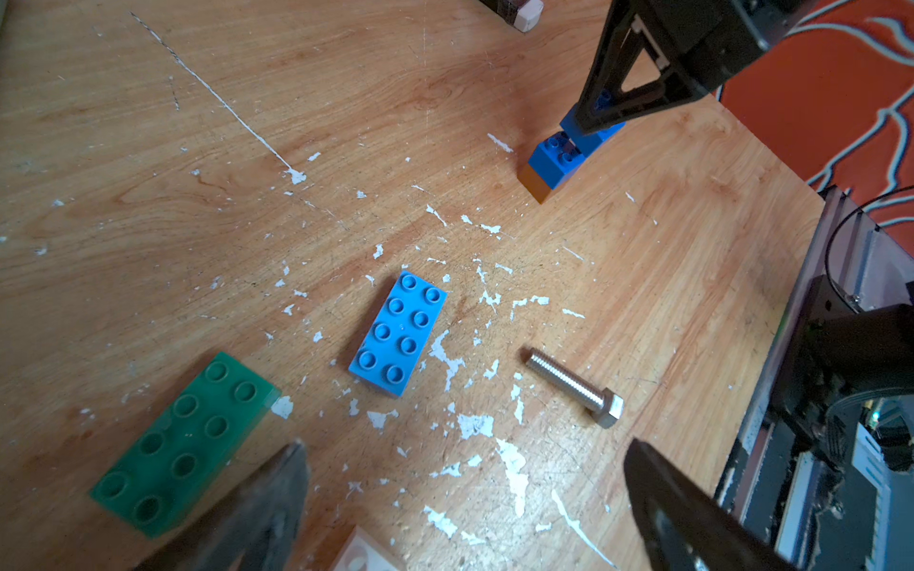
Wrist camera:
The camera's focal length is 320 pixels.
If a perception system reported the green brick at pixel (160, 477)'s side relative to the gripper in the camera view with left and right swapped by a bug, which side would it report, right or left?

right

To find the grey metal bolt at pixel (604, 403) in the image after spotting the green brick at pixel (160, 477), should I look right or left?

right

